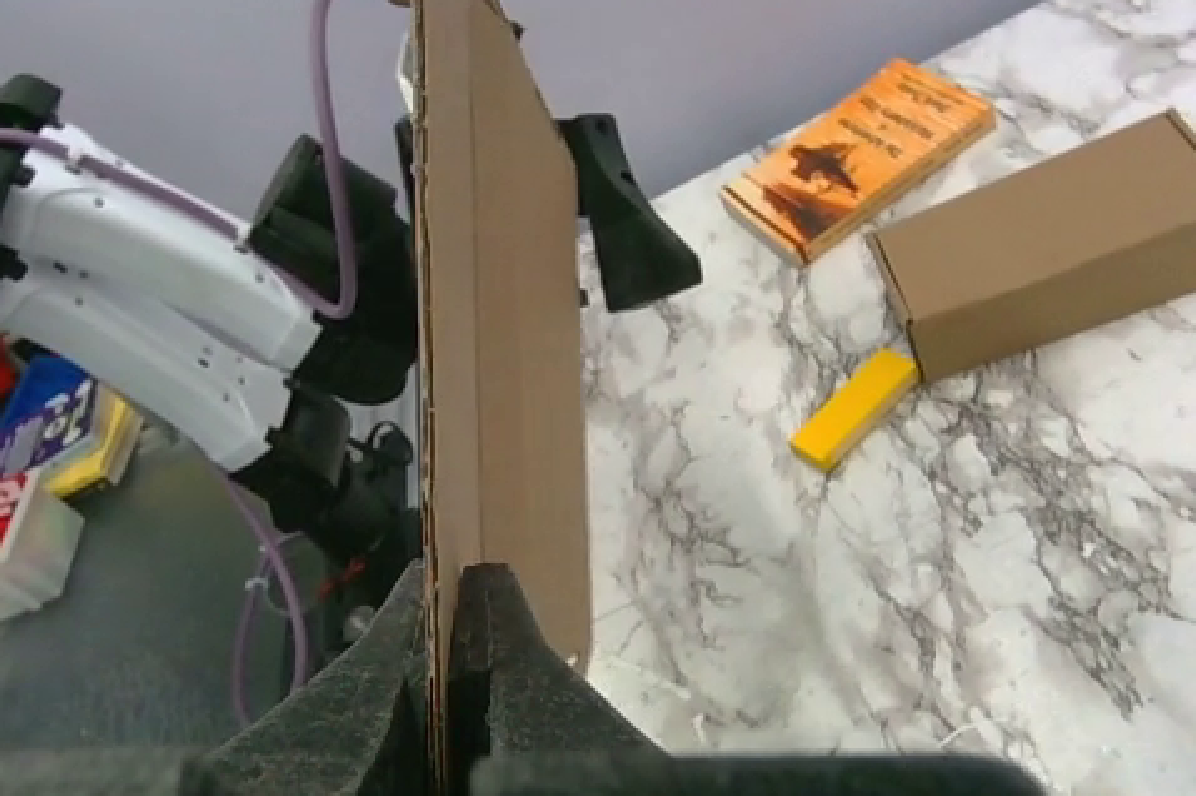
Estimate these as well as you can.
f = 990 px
[request] Laying a cloth over one half of the frame, left or right, which half leaves the small yellow block at (x=886, y=379) covered?
[reply] Right
[request] If this image were a map with north pointing up, which of the small yellow block at (x=886, y=379) or the orange booklet would lie further north?
[reply] The orange booklet
